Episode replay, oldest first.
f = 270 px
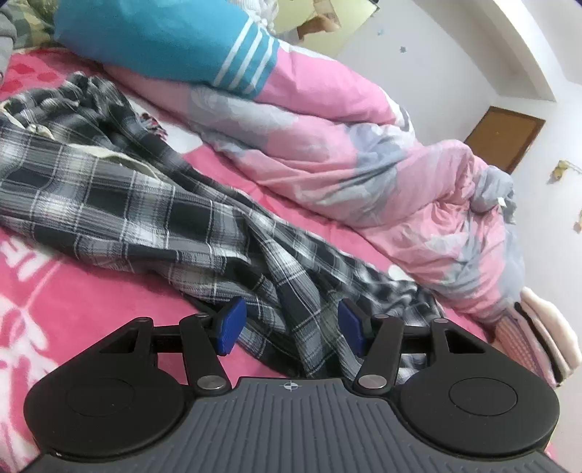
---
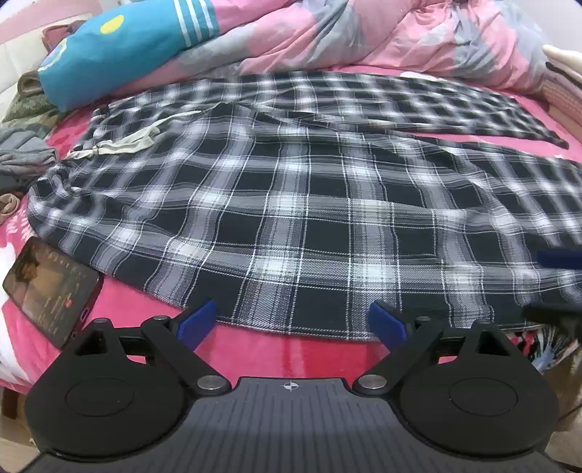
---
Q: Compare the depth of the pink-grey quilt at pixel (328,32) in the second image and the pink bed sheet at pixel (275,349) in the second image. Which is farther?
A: The pink-grey quilt
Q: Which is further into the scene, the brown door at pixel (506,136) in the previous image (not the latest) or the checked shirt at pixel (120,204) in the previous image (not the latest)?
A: The brown door
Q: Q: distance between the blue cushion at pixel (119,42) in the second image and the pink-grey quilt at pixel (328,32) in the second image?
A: 44.1 centimetres
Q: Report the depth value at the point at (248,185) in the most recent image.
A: 23.7 centimetres
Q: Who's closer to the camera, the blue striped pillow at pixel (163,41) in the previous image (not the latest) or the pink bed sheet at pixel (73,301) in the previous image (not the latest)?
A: The pink bed sheet
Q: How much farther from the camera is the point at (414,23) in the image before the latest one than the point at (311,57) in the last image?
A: 129.4 centimetres
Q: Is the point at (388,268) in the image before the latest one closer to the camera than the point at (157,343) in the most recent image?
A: Nope
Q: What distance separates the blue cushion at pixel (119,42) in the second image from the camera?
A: 37.2 centimetres
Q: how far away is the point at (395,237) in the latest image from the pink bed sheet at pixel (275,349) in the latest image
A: 11.5 centimetres
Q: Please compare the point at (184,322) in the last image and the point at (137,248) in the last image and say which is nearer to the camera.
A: The point at (184,322) in the last image
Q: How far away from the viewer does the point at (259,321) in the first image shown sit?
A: 17.5 centimetres
